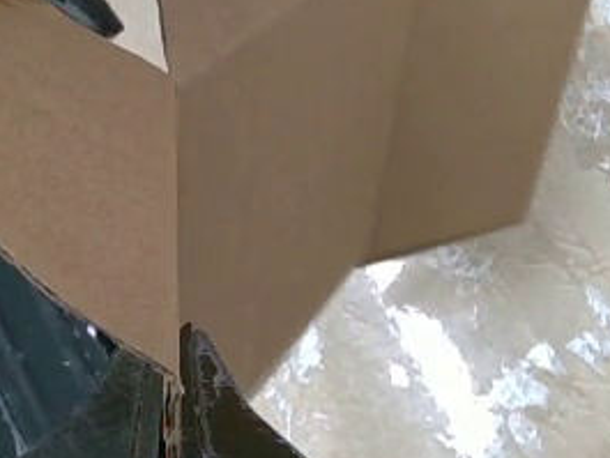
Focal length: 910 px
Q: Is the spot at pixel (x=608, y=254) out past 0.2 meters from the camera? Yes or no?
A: Yes
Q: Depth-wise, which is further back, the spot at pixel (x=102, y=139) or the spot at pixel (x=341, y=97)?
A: spot at pixel (x=341, y=97)
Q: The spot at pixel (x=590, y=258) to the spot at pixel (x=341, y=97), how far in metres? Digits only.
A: 0.179
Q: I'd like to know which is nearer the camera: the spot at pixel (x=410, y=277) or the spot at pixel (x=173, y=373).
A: spot at pixel (x=173, y=373)
